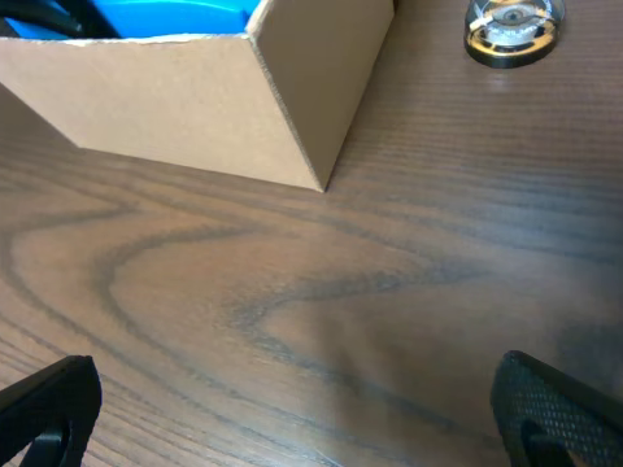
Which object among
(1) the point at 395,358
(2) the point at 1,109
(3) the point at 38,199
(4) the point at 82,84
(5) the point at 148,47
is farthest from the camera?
(2) the point at 1,109

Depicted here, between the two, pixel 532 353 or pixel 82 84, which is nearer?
pixel 532 353

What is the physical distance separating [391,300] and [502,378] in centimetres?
9.4

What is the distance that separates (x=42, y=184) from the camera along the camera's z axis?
0.285m

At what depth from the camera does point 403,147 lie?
0.221 metres

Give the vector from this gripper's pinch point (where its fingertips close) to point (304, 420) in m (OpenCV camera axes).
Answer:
(0.002, 0.043, 0.079)

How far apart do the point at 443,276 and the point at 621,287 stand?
0.212 feet

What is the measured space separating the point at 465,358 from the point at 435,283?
33 mm

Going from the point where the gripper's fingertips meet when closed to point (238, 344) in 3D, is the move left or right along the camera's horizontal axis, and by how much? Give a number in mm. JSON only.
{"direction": "left", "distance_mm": 30}

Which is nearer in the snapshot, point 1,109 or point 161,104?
point 161,104

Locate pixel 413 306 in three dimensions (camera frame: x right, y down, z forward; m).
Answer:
(0.044, 0.031, 0.183)

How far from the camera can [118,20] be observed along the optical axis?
0.673 feet

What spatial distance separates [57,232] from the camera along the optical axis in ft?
0.854

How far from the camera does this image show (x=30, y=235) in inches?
10.47

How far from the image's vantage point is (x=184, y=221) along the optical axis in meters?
0.237

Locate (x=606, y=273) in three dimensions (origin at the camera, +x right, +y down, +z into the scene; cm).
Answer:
(11.6, 1.6, 17.0)

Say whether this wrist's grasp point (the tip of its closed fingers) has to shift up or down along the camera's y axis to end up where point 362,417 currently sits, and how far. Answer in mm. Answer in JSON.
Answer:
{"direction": "down", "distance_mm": 39}

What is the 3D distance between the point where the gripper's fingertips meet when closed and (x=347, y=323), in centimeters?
9.5

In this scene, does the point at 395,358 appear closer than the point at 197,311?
Yes

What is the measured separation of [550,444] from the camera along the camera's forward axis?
0.077 metres

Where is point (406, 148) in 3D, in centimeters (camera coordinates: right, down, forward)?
(4.9, -4.4, 21.9)

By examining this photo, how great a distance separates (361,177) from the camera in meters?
0.219

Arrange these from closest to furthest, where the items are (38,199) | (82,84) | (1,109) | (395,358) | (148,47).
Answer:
(148,47) → (395,358) → (82,84) → (38,199) → (1,109)

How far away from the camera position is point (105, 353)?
21.3cm

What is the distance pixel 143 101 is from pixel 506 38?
0.187 meters

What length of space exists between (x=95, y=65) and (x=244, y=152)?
0.076 m

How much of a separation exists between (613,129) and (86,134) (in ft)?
0.951
